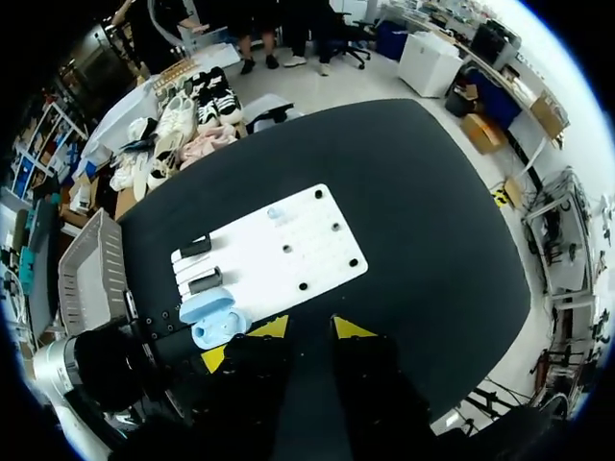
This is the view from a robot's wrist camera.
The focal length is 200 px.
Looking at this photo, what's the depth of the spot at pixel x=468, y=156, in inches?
about 49.8 in

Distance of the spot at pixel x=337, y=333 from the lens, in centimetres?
about 8.9 cm

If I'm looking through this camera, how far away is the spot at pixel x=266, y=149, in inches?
about 14.1 in

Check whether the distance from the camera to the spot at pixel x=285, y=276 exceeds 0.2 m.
yes

